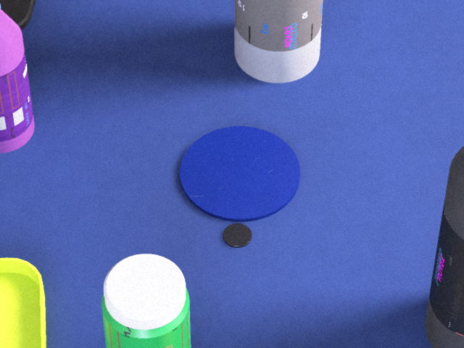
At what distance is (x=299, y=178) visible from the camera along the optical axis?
1.387m

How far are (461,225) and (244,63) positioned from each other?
1.199 feet

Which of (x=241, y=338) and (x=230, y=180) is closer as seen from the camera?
(x=241, y=338)

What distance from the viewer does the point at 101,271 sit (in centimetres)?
133.1

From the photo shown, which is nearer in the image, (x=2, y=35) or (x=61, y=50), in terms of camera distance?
(x=2, y=35)

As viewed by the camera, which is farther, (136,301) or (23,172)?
(23,172)

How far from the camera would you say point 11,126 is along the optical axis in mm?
1388

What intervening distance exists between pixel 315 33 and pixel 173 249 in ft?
0.773

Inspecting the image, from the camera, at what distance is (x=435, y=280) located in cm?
123.6

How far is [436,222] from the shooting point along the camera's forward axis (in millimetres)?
1363

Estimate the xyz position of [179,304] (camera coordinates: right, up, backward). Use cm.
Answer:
(-3.6, -8.9, -113.7)

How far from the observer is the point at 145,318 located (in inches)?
44.40

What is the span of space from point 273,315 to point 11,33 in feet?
1.008

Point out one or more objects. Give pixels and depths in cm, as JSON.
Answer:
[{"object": "jar", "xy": [146, 304], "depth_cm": 113.4}]

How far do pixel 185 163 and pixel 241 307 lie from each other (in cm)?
15.2

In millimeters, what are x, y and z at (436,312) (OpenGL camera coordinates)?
(154, -104, -1252)

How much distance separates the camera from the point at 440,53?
1.485 m

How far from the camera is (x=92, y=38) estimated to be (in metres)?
1.496
